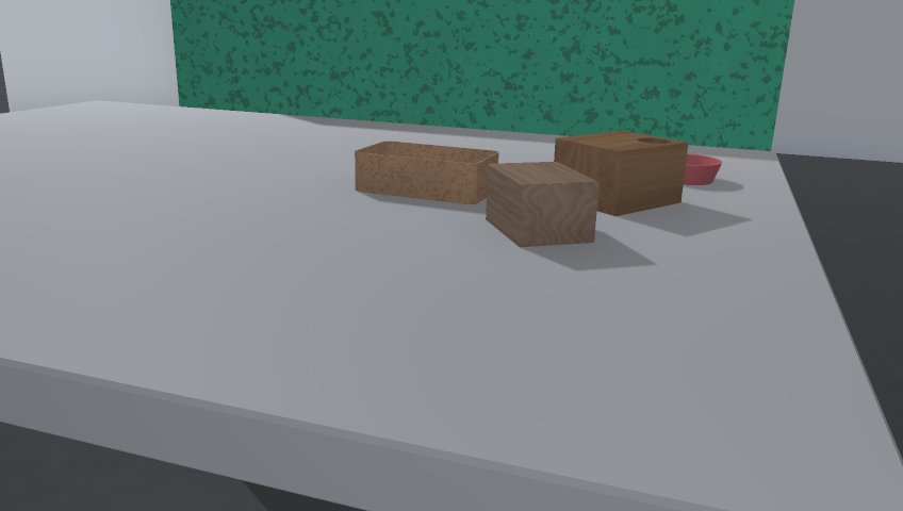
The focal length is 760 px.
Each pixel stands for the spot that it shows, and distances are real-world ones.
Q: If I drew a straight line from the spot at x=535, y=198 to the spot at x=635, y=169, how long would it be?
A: 0.116 meters.
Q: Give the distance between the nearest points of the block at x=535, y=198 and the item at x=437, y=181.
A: 0.041 meters.
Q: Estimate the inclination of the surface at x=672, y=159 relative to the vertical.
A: 0°.
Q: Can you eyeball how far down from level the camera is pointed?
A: 18°.
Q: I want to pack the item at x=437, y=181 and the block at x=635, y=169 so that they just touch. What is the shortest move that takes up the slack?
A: 0.045 meters.
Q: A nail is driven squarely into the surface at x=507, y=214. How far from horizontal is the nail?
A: 0°.
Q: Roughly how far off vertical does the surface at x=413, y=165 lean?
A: 0°.
